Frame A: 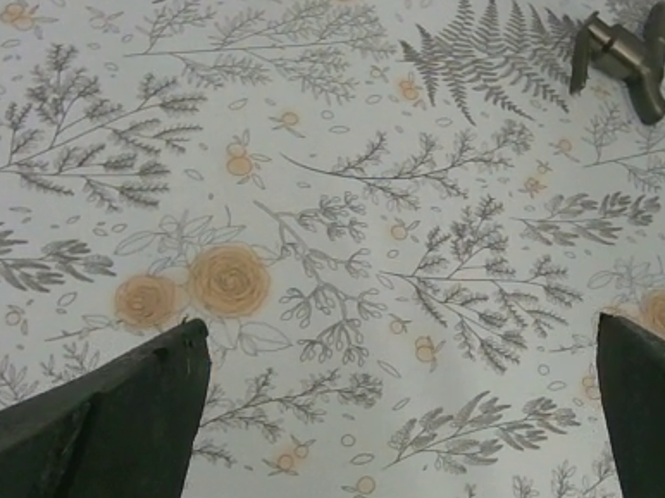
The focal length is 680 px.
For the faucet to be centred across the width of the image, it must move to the left.
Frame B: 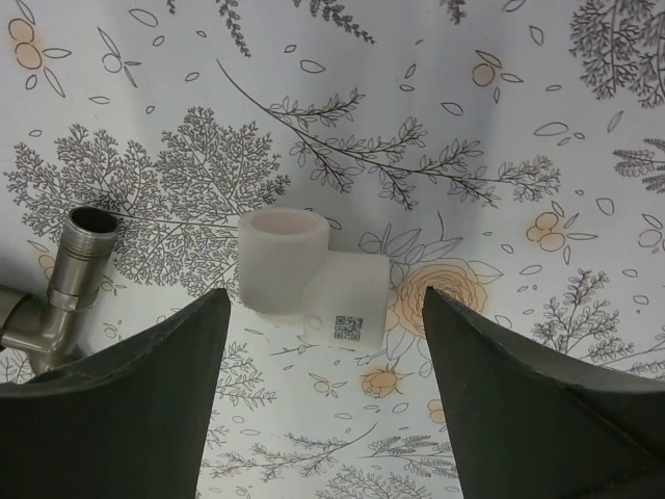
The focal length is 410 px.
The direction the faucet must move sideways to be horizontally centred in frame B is right.
